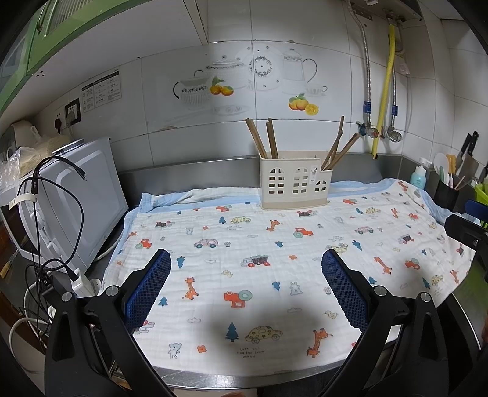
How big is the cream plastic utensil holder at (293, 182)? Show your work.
Real size ~ 15.7 cm
Edges: (295, 150), (296, 208)
Apparent size = sqrt((296 - 295)**2 + (208 - 150)**2) = 58 px
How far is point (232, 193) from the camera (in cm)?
55.8
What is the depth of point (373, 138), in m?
0.571
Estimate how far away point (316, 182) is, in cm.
46.6
